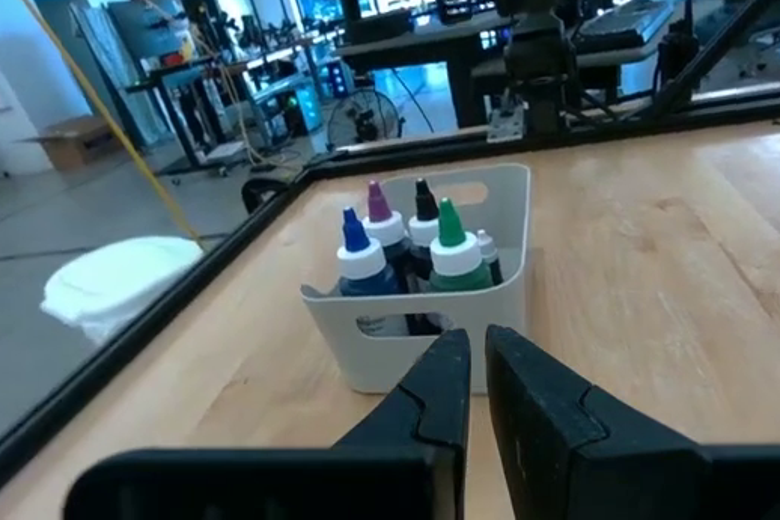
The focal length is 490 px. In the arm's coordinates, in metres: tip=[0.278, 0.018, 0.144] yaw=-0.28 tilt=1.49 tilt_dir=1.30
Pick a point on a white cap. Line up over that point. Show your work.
White cap: at (458, 258)
Going straight down, the gripper lands: below the picture
Gap right in the picture ≈ -0.001 m
Gap up in the picture ≈ 0.146 m
Picture right, in the arm's axes = (cos(yaw), sin(yaw)) = (cos(-0.28), sin(-0.28)) = (0.961, -0.276)
Picture up, in the arm's axes = (-sin(yaw), cos(yaw)) = (0.276, 0.961)
Move = gap right · picture right + gap up · picture up = -0.001 · (0.961, -0.276) + 0.146 · (0.276, 0.961) = (0.039, 0.141) m
Target = tip + move = (0.278, 0.018) + (0.039, 0.141) = (0.317, 0.159) m
Distance to move = √(0.039² + 0.141²) = 0.146 m
Lined up already (within 0.02 m)? 0.146 ≥ 0.02, so no
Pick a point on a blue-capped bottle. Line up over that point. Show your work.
Blue-capped bottle: at (368, 276)
Going straight down, the gripper lands: below the picture
Gap right in the picture ≈ -0.056 m
Gap up in the picture ≈ 0.161 m
Picture right, in the arm's axes = (cos(yaw), sin(yaw)) = (cos(-0.28), sin(-0.28)) = (0.961, -0.276)
Picture up, in the arm's axes = (-sin(yaw), cos(yaw)) = (0.276, 0.961)
Move = gap right · picture right + gap up · picture up = -0.056 · (0.961, -0.276) + 0.161 · (0.276, 0.961) = (-0.009, 0.170) m
Target = tip + move = (0.278, 0.018) + (-0.009, 0.170) = (0.269, 0.188) m
Distance to move = √((-0.009)² + 0.170²) = 0.170 m
Lined up already (within 0.02 m)? 0.170 ≥ 0.02, so no
